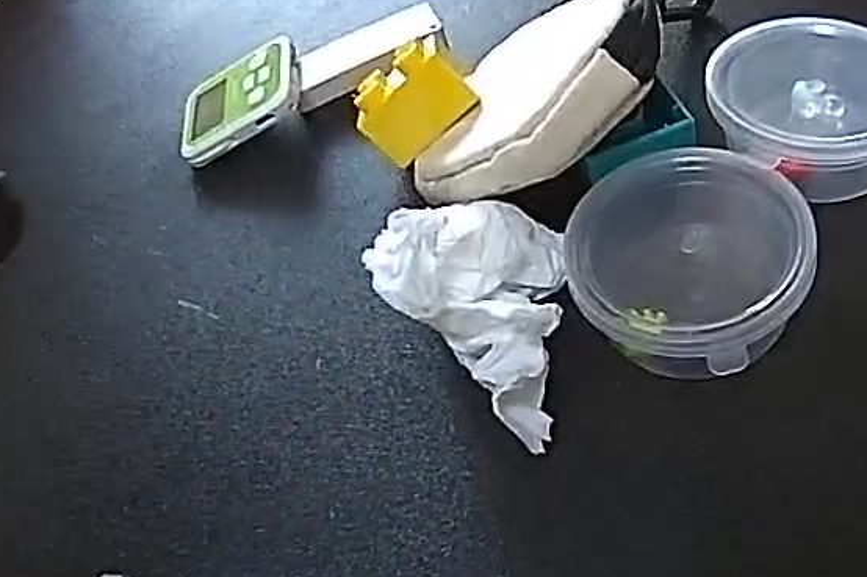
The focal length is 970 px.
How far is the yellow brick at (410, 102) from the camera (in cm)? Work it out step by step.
Physical span ≈ 3.3 cm
Edges: (369, 140), (454, 64)
Span in the image = sqrt((454 - 369)^2 + (140 - 64)^2) = 114 px
Depth = focal length * physical span / span in the image = 970 * 3.3 / 114 = 28.1 cm
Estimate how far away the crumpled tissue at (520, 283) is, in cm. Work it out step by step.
Physical span ≈ 4.1 cm
Edges: (450, 350), (564, 242)
Span in the image = sqrt((564 - 450)^2 + (350 - 242)^2) = 157 px
Depth = focal length * physical span / span in the image = 970 * 4.1 / 157 = 25.3 cm
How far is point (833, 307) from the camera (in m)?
0.236
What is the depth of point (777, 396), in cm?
22.4
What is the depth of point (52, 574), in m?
0.232
